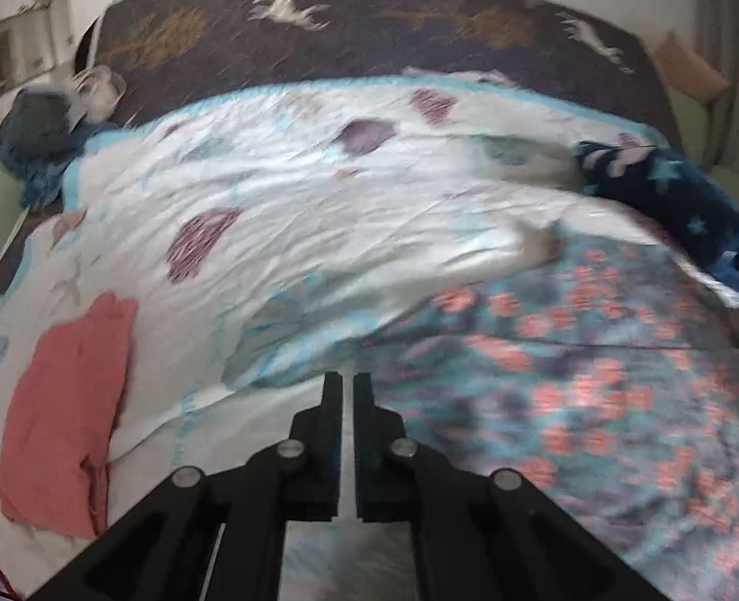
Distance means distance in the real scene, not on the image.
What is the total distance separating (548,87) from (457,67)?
0.248 m

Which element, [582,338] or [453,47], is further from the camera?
[453,47]

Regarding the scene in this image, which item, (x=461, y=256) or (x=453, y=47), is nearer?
(x=461, y=256)

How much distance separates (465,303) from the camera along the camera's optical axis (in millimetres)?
187

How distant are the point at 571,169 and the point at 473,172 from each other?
21.4cm

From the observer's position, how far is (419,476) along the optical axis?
0.228 ft

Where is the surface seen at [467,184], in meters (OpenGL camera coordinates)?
(0.111, 0.129, -0.347)

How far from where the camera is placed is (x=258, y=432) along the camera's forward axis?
164 mm

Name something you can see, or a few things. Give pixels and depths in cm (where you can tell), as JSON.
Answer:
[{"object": "coral-pink garment", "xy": [64, 414]}, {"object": "navy fleece", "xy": [689, 207]}, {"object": "quilt", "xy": [308, 174]}, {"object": "floral garment", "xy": [580, 392], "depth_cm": 15.2}]

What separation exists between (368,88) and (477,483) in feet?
2.250

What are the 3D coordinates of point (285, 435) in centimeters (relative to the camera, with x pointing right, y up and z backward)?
(-4.3, -7.0, -15.9)

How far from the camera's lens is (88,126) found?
1.777ft

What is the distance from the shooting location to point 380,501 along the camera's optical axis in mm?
66

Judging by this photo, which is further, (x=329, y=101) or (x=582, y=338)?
(x=329, y=101)

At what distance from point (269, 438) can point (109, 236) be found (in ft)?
1.390

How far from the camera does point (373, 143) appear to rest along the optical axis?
50.6 cm

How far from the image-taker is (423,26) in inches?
25.62

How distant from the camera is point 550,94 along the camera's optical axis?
625 millimetres
